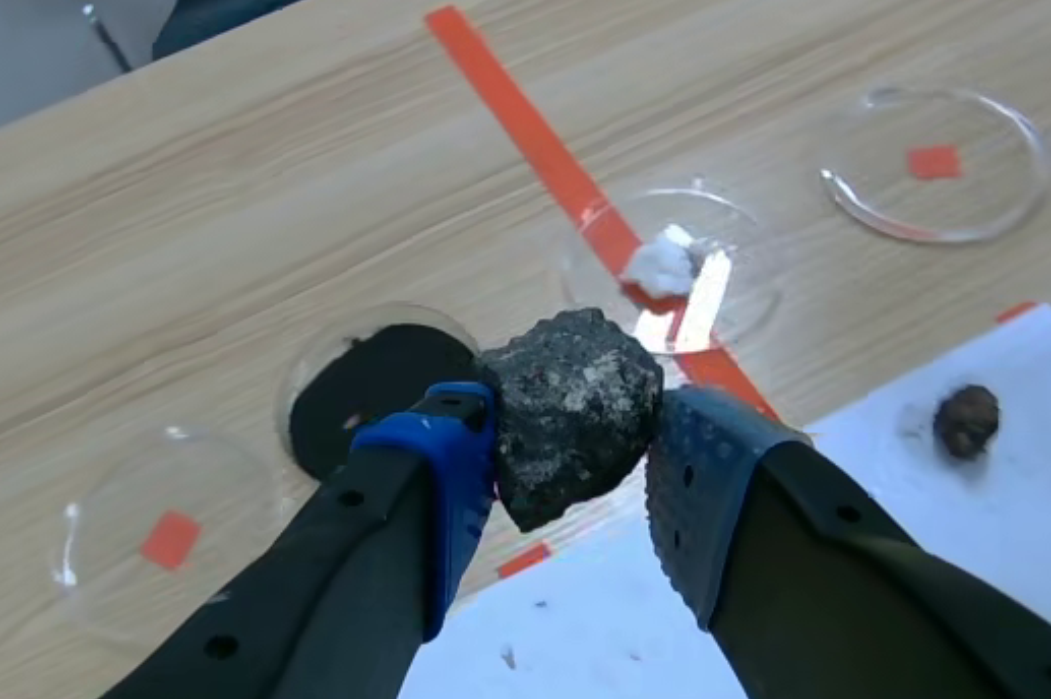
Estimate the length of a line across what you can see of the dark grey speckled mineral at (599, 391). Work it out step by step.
True size ≈ 3.0 cm
Edges: (497, 446), (657, 362)
Apparent size = √((657 − 497)² + (446 − 362)²) = 181 px
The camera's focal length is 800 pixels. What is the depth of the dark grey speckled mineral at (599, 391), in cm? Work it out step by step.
Depth = focal length × true size ÷ apparent size = 800 × 3.0 ÷ 181 = 13.3 cm
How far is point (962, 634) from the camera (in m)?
0.072
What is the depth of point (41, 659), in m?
0.305
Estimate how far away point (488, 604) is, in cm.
28.9
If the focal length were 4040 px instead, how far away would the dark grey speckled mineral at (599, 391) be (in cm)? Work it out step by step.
Depth = focal length × true size ÷ apparent size = 4040 × 3.0 ÷ 181 = 67.0 cm
